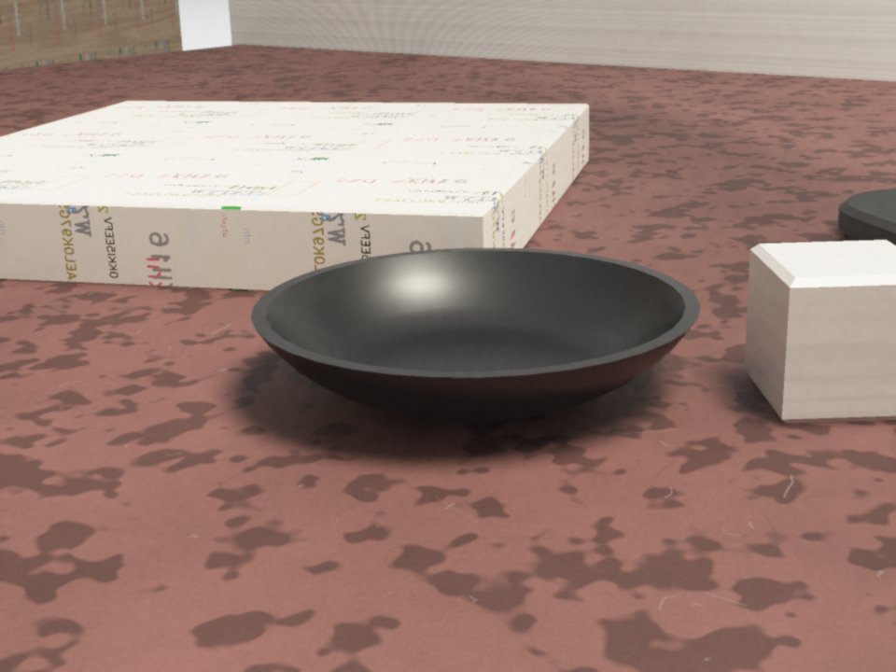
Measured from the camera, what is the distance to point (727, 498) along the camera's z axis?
0.691 ft

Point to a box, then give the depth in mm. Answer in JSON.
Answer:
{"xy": [274, 188], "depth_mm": 356}

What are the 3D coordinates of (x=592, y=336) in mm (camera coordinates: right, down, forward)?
(32, 0, 278)

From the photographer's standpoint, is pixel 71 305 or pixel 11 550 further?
pixel 71 305

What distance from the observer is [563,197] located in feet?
1.47

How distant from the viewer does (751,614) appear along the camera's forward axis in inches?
6.90

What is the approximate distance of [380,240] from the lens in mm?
326

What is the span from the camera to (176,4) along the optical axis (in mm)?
5143

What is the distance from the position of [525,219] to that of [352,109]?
0.15m

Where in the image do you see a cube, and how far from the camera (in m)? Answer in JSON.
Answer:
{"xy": [823, 329], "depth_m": 0.234}

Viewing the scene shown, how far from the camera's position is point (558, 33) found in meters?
0.89

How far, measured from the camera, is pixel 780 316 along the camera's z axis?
0.781 feet

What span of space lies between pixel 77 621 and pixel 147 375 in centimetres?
10.5

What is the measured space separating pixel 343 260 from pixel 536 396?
11.9cm

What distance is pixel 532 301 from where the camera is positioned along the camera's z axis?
0.29 m

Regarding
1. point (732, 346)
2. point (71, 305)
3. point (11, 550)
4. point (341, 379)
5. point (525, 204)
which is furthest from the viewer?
point (525, 204)

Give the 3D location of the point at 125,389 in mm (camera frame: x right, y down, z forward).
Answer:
(-70, 12, 269)

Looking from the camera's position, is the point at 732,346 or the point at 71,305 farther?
the point at 71,305

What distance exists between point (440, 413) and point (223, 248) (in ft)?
0.42
